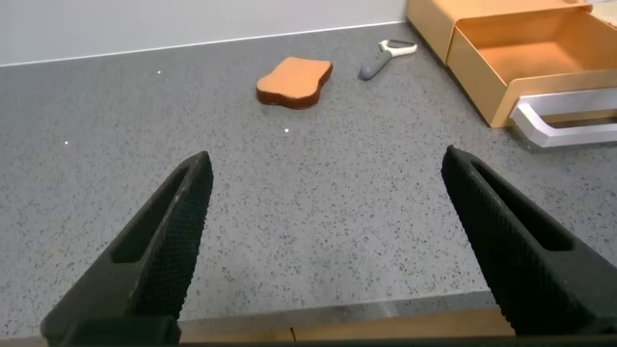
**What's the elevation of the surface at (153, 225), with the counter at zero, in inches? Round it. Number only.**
8

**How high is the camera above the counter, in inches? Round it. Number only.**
10

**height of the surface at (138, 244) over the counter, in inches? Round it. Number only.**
8

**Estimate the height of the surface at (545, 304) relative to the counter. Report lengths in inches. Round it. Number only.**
7

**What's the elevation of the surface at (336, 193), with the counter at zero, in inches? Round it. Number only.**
0

